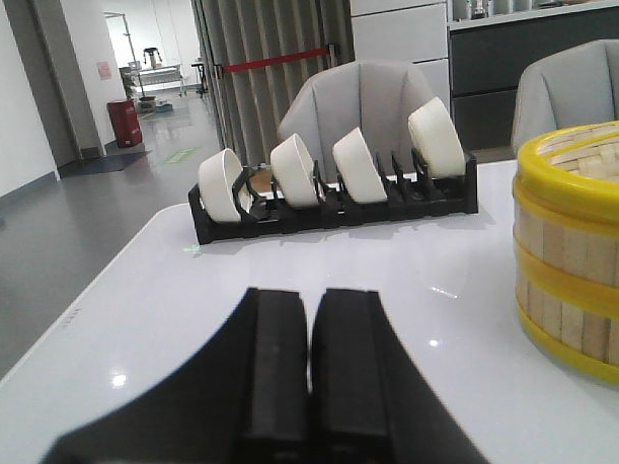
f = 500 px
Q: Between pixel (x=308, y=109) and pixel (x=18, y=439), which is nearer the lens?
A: pixel (x=18, y=439)
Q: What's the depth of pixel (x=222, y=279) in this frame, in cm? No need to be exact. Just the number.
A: 61
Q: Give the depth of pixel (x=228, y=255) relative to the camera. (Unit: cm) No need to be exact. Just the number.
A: 68
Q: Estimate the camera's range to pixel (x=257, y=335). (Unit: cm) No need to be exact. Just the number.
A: 9
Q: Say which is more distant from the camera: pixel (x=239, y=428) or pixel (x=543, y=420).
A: pixel (x=543, y=420)
